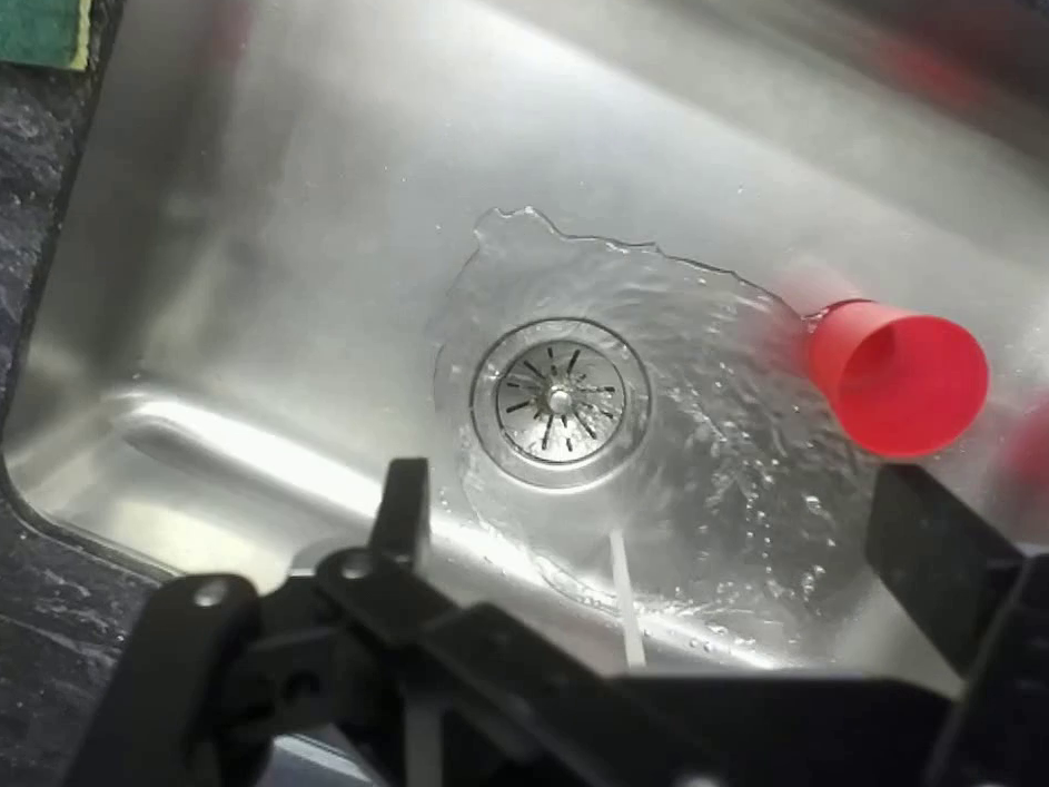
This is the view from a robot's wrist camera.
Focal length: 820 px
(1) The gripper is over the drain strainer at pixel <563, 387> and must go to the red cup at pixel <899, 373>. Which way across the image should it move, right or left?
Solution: Right.
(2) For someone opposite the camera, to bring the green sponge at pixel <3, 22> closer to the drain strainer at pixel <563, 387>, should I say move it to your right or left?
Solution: Left.
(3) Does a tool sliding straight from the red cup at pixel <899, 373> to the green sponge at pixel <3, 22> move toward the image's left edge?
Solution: Yes.
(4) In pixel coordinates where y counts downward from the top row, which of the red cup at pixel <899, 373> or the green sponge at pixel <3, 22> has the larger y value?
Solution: The red cup.
